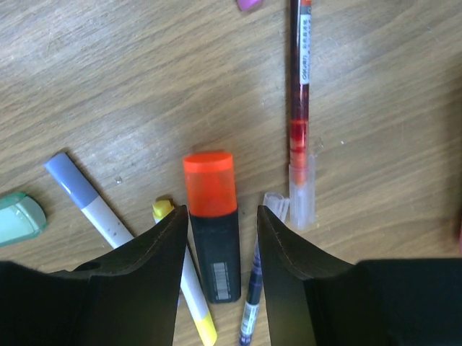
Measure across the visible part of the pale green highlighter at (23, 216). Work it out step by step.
Physical span ≈ 2.7 cm
Endpoints: (23, 193), (23, 239)
Span in the image = 239 − 193 = 46 px
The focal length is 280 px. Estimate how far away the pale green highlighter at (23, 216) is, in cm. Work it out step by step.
Depth = focal length × physical span / span in the image = 280 × 2.7 / 46 = 16.4 cm
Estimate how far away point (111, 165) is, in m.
0.16
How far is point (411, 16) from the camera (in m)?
0.14
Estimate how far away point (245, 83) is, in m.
0.14
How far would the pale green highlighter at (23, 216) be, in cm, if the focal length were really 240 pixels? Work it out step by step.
Depth = focal length × physical span / span in the image = 240 × 2.7 / 46 = 14.1 cm
